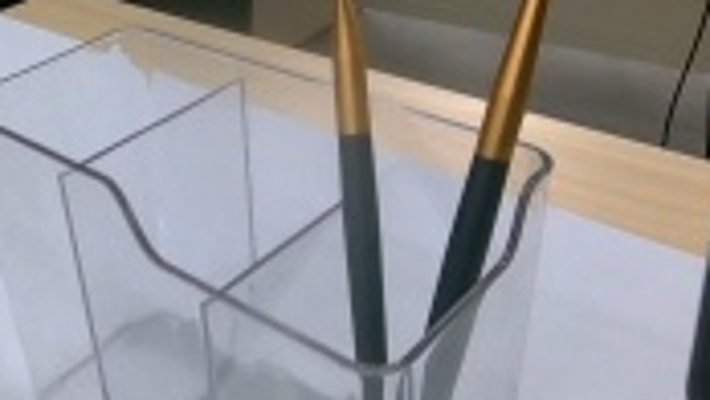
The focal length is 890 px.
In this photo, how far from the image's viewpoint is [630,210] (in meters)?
0.385

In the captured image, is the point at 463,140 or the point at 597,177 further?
the point at 597,177

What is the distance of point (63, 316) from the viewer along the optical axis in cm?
21.4

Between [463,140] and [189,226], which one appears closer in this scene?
[463,140]

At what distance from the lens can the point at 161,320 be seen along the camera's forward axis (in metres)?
0.184

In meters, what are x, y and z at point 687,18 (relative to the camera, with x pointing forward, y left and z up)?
(1.396, -0.482, 0.269)

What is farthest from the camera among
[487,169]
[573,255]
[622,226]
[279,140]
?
[622,226]

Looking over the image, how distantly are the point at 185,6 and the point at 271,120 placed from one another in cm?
109.5

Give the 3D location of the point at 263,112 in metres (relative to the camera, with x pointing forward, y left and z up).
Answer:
(0.223, 0.024, 0.022)

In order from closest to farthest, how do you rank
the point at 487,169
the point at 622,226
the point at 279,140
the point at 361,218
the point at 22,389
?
the point at 487,169, the point at 361,218, the point at 279,140, the point at 22,389, the point at 622,226

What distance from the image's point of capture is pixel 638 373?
273mm

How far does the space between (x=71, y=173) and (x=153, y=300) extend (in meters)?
0.032

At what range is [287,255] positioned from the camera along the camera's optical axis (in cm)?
19.0

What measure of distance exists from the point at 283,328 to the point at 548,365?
13.7 centimetres

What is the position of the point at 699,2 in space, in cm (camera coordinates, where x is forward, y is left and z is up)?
(137.6, -49.2, 28.8)

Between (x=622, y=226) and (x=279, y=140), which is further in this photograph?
(x=622, y=226)

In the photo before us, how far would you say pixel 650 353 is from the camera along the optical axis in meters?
0.281

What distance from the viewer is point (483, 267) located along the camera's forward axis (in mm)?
186

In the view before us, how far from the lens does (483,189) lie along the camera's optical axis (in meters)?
0.180

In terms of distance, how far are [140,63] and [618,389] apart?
0.163 meters

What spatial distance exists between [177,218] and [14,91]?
0.172 ft

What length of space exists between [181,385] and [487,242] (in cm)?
7.2

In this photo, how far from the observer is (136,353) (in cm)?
19.8
